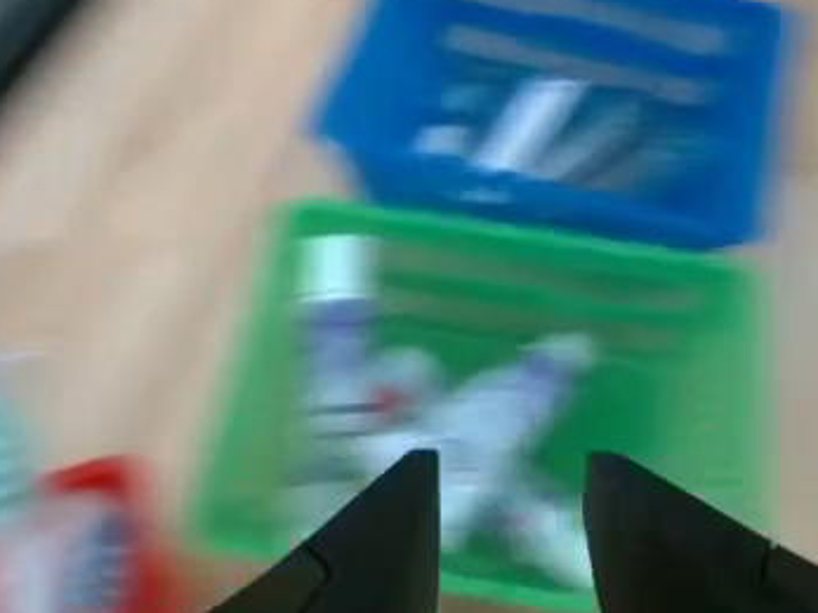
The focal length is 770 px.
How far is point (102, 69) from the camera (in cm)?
34.0
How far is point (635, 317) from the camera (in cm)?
25.9
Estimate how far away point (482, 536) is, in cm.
24.7
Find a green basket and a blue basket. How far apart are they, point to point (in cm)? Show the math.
Green basket: at (484, 284), depth ≈ 25.8 cm
Blue basket: at (484, 5), depth ≈ 31.6 cm
Offset across the image ≈ 12.1 cm
Depth offset = 31.6 - 25.8 = 5.8 cm
Total distance = sqrt(offset across the image^2 + depth offset^2) = sqrt(12.1^2 + 5.8^2) = 13.4 cm
